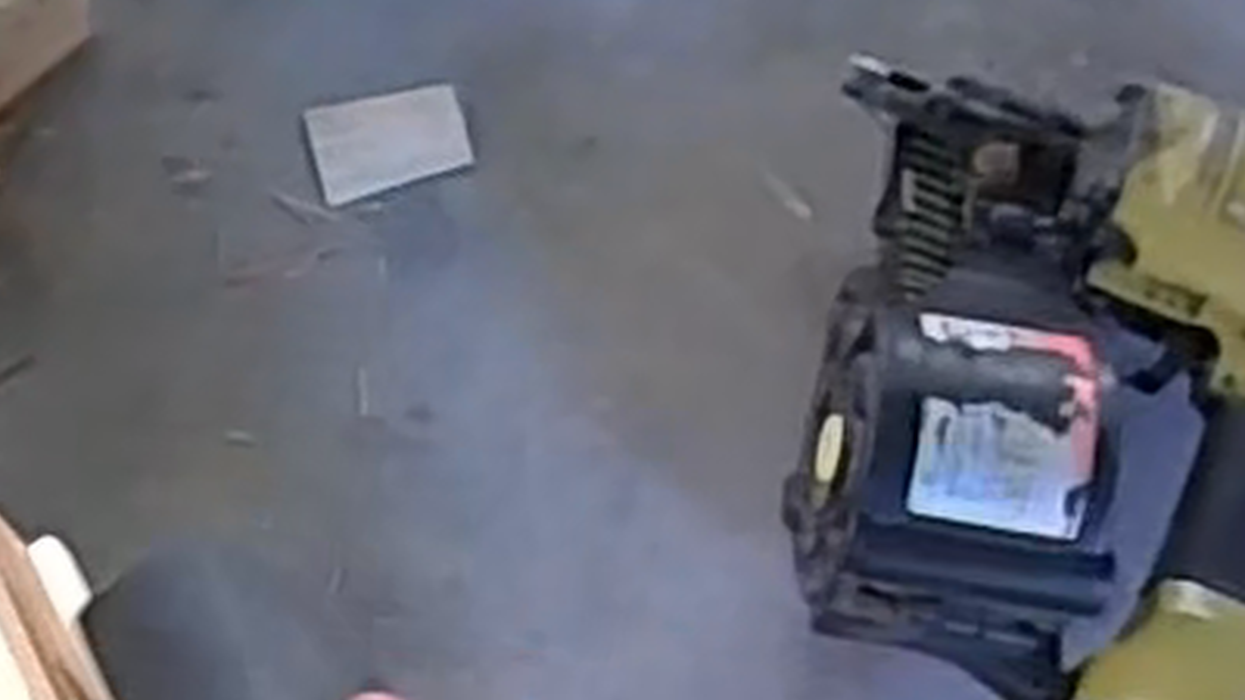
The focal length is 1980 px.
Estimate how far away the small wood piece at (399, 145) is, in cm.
93.1
